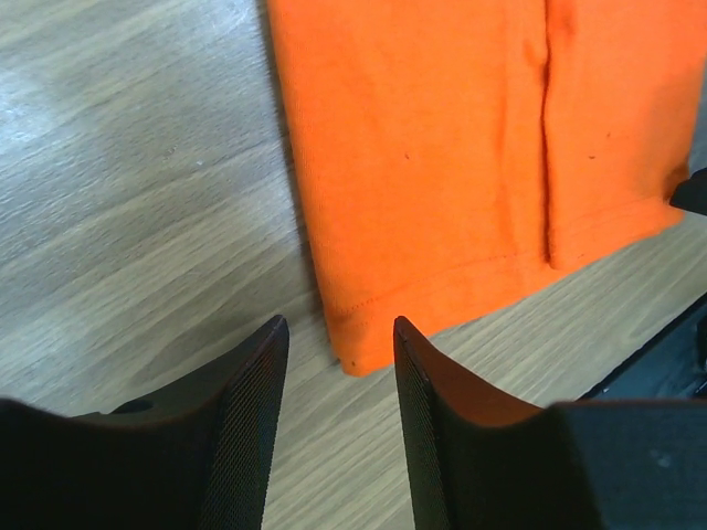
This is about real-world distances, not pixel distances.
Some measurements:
Q: How far does the spot at pixel [447, 103] sit from the spot at pixel [176, 137]?
A: 100 mm.
Q: How far does the spot at pixel [351, 27] sit from the spot at pixel [126, 214]?
A: 94 mm.
Q: How far does the spot at pixel [616, 65] sit from the spot at pixel [639, 393]?
A: 232 mm.
